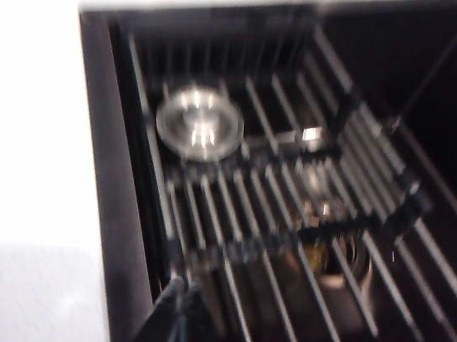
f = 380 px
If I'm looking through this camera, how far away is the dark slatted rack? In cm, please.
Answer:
35.9 centimeters.
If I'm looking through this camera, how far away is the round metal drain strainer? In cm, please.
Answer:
36.6 centimeters.
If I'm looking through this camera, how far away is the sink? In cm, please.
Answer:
53.0 centimeters.
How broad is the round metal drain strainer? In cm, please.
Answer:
8.8 centimeters.
